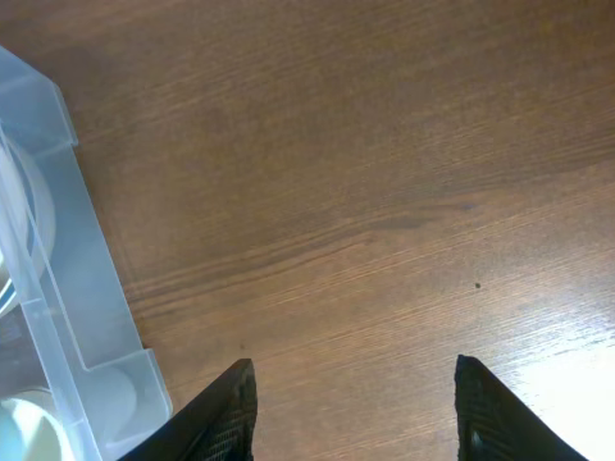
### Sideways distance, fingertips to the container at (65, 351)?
Left by 18cm.

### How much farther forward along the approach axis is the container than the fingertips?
13cm.

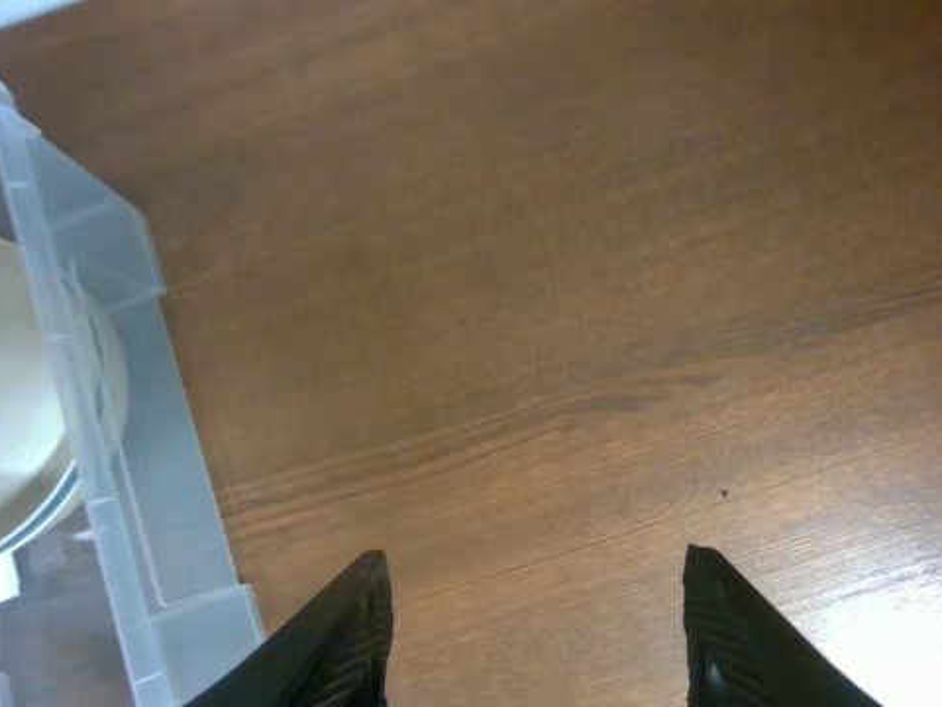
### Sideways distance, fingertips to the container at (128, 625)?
Left by 17cm.

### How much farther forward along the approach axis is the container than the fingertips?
13cm.

